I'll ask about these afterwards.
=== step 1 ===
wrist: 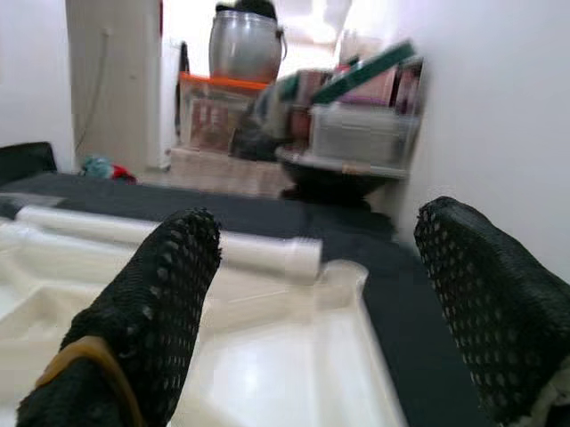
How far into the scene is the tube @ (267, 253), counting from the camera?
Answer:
Approximately 42.1 cm
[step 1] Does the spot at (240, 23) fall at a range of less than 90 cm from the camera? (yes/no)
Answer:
No
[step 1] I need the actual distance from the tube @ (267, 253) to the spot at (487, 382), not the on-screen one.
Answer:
Approximately 35.9 cm
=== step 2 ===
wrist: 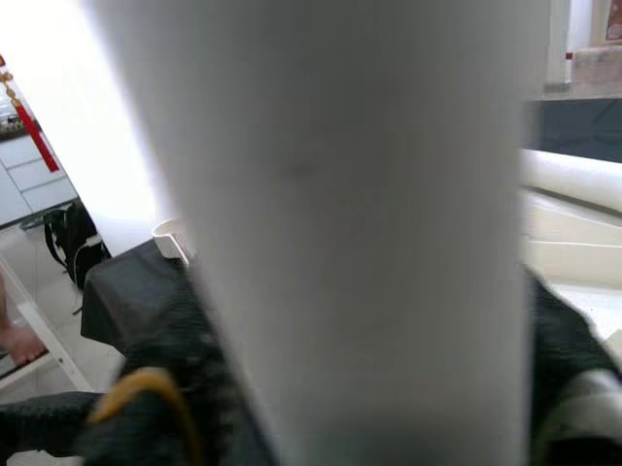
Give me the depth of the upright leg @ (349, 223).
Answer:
Approximately 4.9 cm
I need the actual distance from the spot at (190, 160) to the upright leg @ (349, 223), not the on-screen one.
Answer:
Approximately 2.2 cm
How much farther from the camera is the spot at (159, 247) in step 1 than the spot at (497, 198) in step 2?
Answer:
2.5 cm
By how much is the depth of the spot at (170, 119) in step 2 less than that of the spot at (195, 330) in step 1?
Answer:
3.5 cm
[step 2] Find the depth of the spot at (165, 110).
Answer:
Approximately 4.9 cm
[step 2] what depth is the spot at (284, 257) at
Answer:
Approximately 5.3 cm
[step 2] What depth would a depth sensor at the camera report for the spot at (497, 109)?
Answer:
Approximately 4.5 cm
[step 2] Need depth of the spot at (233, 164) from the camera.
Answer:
Approximately 4.9 cm
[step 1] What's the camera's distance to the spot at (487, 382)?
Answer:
Approximately 6.8 cm
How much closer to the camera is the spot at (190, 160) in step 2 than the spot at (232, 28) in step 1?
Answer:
109.6 cm
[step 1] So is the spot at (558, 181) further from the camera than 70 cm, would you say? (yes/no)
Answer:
No
